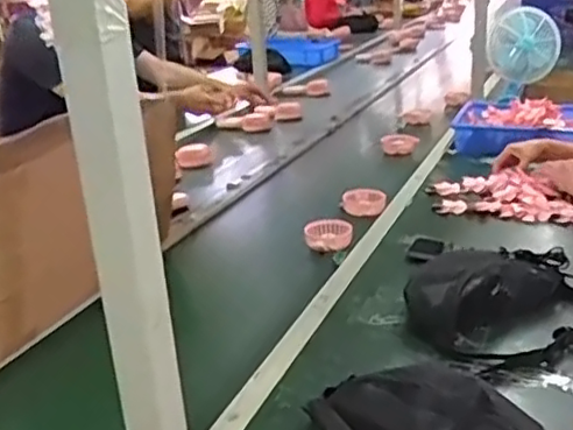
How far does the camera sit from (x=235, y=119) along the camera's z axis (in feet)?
6.83

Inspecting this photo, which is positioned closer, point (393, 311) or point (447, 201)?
point (393, 311)

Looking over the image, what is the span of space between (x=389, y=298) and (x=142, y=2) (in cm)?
141.0

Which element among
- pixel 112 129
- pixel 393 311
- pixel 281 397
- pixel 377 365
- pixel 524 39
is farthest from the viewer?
pixel 524 39

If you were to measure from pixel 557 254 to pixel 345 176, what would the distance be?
104.5 centimetres

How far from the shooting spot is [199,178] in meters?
1.80

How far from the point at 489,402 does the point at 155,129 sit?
72.3 centimetres

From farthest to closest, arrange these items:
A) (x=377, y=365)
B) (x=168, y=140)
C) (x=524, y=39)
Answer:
(x=524, y=39)
(x=168, y=140)
(x=377, y=365)

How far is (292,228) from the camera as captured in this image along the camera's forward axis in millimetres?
2028

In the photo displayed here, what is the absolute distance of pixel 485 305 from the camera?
1008 millimetres

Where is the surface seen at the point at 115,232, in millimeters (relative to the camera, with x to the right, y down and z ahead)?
(-139, 15, 603)

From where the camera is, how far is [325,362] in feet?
3.03

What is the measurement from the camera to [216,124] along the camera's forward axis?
206.9 centimetres

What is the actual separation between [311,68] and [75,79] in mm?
2176

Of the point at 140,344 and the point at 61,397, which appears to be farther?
the point at 61,397

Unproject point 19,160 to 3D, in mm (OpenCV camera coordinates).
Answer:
(-319, -63, 902)

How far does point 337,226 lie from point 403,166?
88.1cm

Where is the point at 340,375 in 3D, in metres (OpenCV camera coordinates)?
(0.068, 0.203, 0.894)

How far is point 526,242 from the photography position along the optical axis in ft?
4.56

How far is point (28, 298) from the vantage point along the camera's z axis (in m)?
0.98

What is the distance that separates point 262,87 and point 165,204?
3.689 ft

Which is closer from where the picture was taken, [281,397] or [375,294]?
[281,397]

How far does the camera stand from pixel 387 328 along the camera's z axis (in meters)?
1.03
